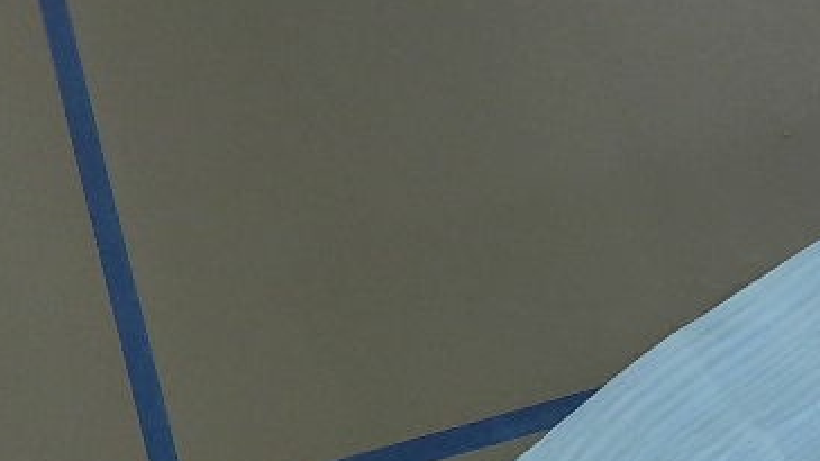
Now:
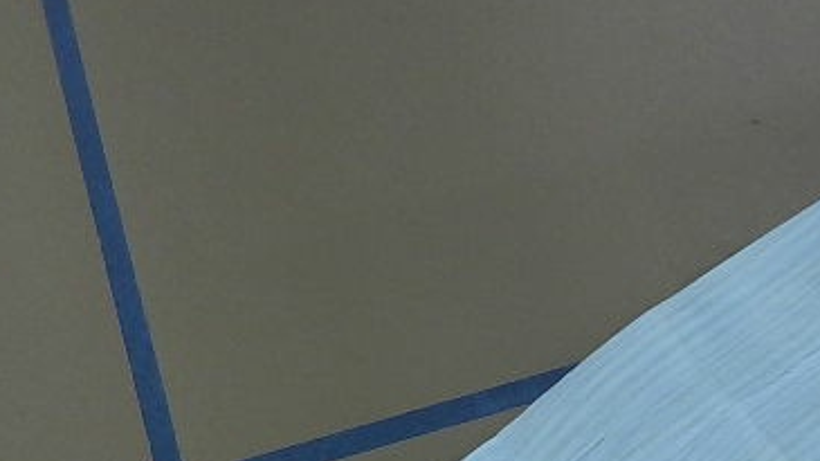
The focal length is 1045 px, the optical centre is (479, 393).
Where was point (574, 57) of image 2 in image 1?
[597, 65]
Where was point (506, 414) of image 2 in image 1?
[524, 440]
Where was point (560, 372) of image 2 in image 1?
[581, 396]
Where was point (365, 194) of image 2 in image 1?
[378, 206]
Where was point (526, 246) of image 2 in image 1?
[547, 263]
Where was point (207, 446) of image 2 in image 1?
out of view
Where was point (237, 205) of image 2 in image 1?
[244, 216]
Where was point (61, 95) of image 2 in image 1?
[61, 97]
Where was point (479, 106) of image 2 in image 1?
[499, 116]
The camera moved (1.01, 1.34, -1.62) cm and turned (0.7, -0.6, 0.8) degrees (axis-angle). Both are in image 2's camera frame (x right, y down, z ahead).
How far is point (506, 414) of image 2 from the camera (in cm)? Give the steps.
Same point in image 1: (524, 440)
Lens distortion: small
With the camera's turn undone = (524, 440) rotated by (-0.7, 0.6, -0.8) degrees = (536, 452)
Disparity in y = 452 - 414 = 38 px
Pixels from centre = 452 - 393 = 59 px
Depth = (focal length · move down - pixels from centre · move ahead) / disparity = (1045 · 1.34 - 59 · (-1.62)) / 38 = (1400.3 - (-95.58)) / 38 = 1495.88 / 38 = 39.4 cm
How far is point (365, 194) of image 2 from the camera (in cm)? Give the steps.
Same point in image 1: (378, 206)
Lens distortion: small
With the camera's turn undone = (378, 206) rotated by (-0.7, 0.6, -0.8) degrees = (387, 221)
Disparity in y = 221 - 194 = 27 px
Pixels from centre = 221 - 393 = -172 px
Depth = (focal length · move down - pixels from centre · move ahead) / disparity = (1045 · 1.34 - (-172) · (-1.62)) / 27 = (1400.3 - 278.64) / 27 = 1121.66 / 27 = 41.5 cm
